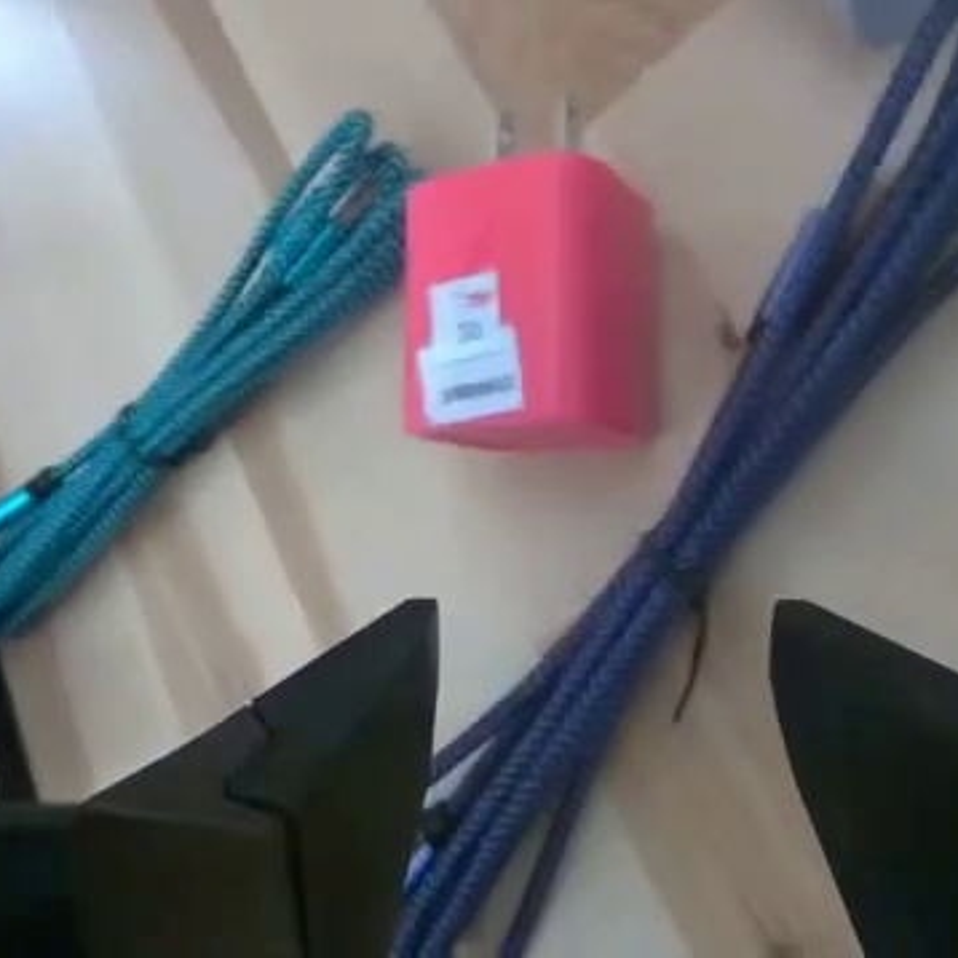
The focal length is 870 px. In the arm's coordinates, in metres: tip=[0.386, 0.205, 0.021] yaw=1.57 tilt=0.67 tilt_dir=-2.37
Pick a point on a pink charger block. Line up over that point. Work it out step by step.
Pink charger block: at (531, 373)
Where the gripper would land: (660, 622)
Gap right in the picture ≈ -0.012 m
Gap up in the picture ≈ 0.035 m
Picture right, in the arm's axes = (cos(yaw), sin(yaw)) = (cos(1.57), sin(1.57)) = (0.001, 1.000)
Picture up, in the arm's axes = (-sin(yaw), cos(yaw)) = (-1.000, 0.001)
Move = gap right * picture right + gap up * picture up = -0.012 * (0.001, 1.000) + 0.035 * (-1.000, 0.001) = (-0.035, -0.012) m
Target = tip + move = (0.386, 0.205) + (-0.035, -0.012) = (0.351, 0.193) m
Distance to move = sqrt((-0.035)^2 + (-0.012)^2) = 0.037 m
Already lined up (within 0.02 m)? 0.037 >= 0.02, so no
